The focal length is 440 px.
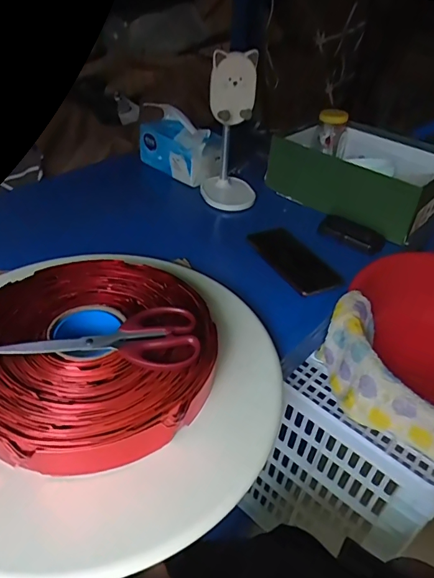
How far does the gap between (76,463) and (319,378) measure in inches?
15.95

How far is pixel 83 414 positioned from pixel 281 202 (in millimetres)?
610

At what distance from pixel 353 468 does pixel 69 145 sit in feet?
3.468

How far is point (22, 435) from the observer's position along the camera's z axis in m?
0.362

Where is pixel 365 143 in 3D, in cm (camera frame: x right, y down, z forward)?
(31.5, -31.0, 92.9)

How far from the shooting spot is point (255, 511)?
875 mm

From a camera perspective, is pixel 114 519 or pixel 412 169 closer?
pixel 114 519

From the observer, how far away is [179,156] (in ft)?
2.836

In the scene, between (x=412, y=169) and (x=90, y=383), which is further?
(x=412, y=169)

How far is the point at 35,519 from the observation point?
354 millimetres

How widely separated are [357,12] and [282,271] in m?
1.831

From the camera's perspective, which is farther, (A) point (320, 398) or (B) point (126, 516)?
(A) point (320, 398)

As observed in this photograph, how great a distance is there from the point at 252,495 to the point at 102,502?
0.576 m

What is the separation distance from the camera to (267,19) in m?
1.234

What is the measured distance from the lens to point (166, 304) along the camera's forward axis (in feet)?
1.654

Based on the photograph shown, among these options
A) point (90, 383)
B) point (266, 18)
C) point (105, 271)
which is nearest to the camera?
point (90, 383)

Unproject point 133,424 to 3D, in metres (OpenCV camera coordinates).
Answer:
(-0.072, 0.117, 0.378)

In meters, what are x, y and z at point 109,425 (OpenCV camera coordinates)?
(-0.093, 0.118, 0.377)

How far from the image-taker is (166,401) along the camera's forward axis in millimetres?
392

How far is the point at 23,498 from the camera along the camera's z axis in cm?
36.3

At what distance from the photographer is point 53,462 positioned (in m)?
0.382

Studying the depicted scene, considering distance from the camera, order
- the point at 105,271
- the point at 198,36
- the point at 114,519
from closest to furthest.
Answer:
the point at 114,519 → the point at 105,271 → the point at 198,36

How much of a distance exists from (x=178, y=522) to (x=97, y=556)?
6.7 cm
